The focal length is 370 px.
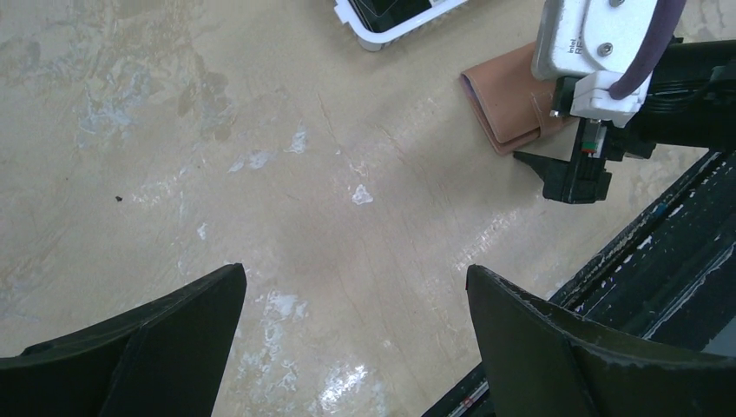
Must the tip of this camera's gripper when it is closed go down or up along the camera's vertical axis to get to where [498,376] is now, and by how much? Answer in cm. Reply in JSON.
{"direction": "down", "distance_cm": 2.5}

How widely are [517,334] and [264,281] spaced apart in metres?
0.25

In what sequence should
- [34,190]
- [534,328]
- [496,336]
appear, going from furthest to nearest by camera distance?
1. [34,190]
2. [496,336]
3. [534,328]

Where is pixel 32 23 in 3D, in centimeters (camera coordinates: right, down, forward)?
(-26.9, -14.9, 29.2)

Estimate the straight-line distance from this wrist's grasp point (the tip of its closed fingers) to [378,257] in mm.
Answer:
171

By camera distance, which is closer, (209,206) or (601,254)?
(209,206)

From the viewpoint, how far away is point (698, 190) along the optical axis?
13.97 inches

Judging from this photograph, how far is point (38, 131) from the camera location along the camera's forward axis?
0.29 m

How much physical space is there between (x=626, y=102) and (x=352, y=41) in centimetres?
22.8

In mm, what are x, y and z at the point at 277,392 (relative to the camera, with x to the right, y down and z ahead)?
(-79, 148, 304)

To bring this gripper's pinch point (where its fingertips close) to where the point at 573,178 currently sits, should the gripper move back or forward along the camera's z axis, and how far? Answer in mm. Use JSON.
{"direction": "forward", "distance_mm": 67}

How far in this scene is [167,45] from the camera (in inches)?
11.95

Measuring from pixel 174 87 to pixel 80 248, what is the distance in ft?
0.48

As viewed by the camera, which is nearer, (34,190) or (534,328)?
(534,328)

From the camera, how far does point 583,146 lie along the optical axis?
0.21m

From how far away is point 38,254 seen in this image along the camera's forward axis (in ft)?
0.94

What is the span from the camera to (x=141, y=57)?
0.30 metres

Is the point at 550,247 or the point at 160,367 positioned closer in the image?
the point at 160,367

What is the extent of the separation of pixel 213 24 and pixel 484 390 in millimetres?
389

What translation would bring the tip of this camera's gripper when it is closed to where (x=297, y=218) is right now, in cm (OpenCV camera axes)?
(-5.6, -1.9, 16.3)

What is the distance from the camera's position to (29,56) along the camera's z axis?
0.954ft

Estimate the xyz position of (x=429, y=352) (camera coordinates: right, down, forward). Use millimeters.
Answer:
(48, 121, 321)

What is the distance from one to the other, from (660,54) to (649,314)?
0.29 m

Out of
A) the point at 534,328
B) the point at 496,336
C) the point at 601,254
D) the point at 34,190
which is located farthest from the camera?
the point at 601,254

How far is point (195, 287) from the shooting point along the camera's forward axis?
11.3 centimetres

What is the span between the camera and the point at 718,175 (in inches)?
14.09

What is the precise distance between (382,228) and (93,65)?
0.27 m
